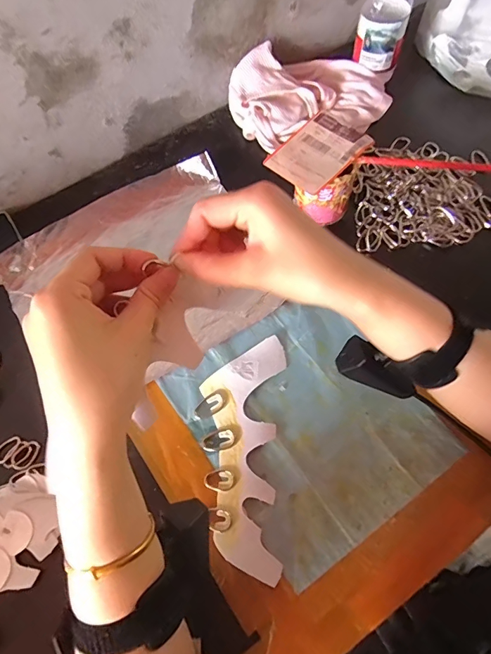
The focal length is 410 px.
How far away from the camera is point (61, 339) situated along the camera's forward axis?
0.214 metres

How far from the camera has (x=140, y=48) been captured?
478mm

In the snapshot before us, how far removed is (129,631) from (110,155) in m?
0.542

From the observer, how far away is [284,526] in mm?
364

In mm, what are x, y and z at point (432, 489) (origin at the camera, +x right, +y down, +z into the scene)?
(171, 149, 372)

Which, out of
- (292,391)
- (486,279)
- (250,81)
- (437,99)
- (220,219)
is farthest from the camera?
(437,99)

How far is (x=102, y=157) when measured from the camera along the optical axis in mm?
559

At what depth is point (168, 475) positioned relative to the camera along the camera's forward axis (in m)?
0.389

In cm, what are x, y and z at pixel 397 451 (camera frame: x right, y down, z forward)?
(14.5, 11.9, 38.7)

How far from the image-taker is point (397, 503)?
36.8 cm

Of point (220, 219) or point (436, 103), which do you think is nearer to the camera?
point (220, 219)

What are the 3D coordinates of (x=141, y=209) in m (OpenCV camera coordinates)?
(-0.132, -0.150, 0.518)

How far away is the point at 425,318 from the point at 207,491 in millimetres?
246

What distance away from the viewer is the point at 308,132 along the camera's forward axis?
18.40 inches

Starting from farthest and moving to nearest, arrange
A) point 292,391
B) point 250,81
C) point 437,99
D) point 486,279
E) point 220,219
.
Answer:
point 437,99, point 250,81, point 486,279, point 292,391, point 220,219

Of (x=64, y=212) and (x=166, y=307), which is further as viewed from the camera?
(x=64, y=212)

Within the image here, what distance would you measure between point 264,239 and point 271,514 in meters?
0.253

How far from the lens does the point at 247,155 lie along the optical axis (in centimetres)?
57.6

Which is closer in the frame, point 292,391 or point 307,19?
point 292,391

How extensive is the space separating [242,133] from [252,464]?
17.37 inches

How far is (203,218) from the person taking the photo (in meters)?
0.260

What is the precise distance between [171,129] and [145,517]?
529 millimetres

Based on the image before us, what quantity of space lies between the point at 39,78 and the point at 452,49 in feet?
1.776
